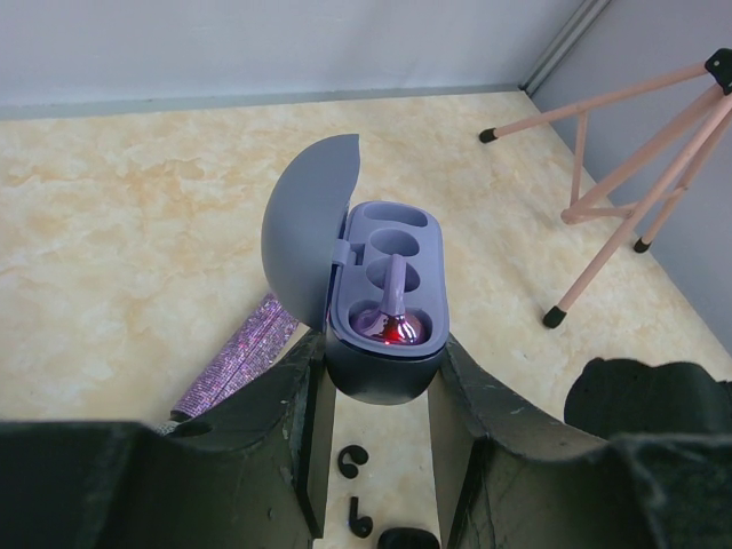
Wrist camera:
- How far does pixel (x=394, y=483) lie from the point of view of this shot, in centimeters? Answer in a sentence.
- The z-distance from the camera to pixel (x=394, y=483) is 42.0 centimeters.
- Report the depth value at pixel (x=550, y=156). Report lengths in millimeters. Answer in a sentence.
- In this image, the depth of pixel (x=550, y=156) is roughly 807 millimeters.
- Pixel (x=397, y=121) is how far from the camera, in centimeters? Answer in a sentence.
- The z-distance from the camera to pixel (x=397, y=121) is 68.3 centimeters.
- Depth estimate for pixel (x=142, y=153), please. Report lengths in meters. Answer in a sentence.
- Along the camera's viewing axis, pixel (x=142, y=153) is 0.490 meters out.
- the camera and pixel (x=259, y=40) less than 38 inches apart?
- Yes.
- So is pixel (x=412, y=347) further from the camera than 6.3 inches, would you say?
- No.
